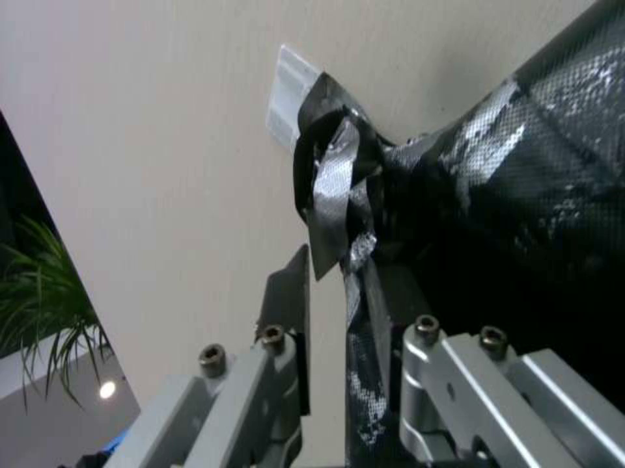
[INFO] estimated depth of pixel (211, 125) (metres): 0.26
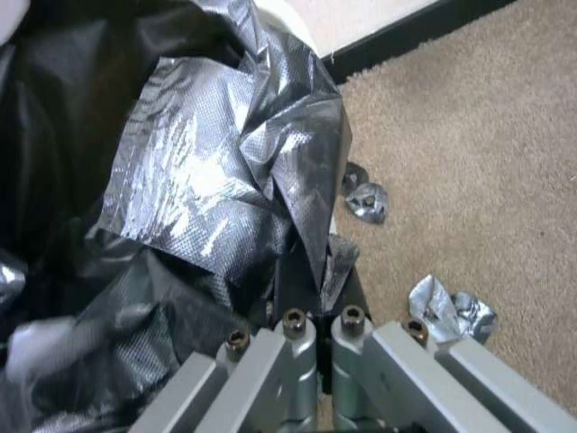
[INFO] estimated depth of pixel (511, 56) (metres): 0.45
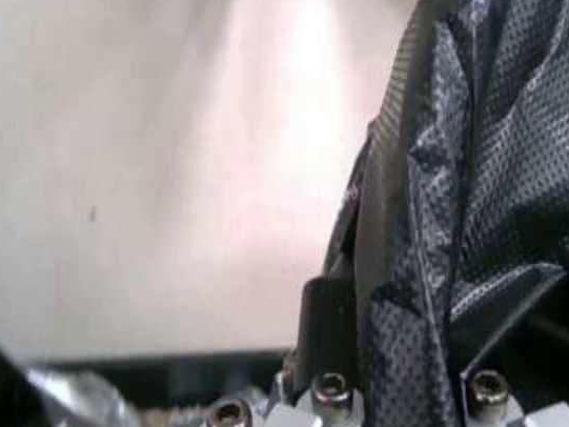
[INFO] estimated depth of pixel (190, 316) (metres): 0.50
